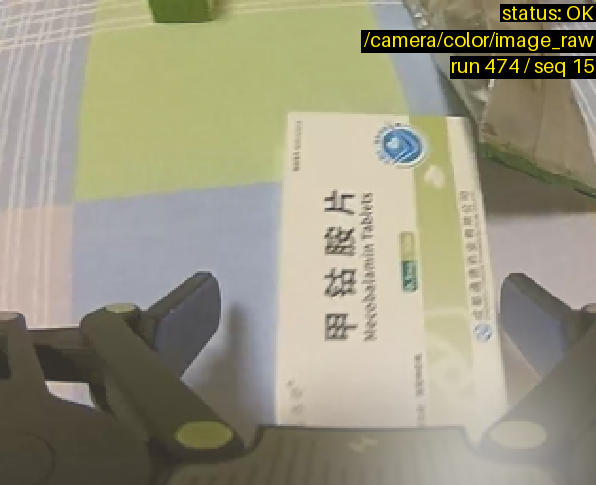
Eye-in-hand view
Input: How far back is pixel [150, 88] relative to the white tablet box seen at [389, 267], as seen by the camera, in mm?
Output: Estimated 59 mm.
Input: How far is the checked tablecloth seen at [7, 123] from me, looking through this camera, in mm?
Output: 228 mm or so.
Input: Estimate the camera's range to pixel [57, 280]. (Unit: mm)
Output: Pixel [57, 280] sits about 201 mm away.
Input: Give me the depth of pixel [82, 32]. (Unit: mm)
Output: It's roughly 249 mm from the lens.
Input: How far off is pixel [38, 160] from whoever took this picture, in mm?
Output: Roughly 220 mm.
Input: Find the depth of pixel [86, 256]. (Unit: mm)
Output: Its depth is about 205 mm.
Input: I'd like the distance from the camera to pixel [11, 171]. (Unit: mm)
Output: Roughly 218 mm from the viewpoint.
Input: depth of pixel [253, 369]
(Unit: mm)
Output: Its depth is about 190 mm.
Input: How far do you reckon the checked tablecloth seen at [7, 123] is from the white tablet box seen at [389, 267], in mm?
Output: About 189 mm, straight-line.
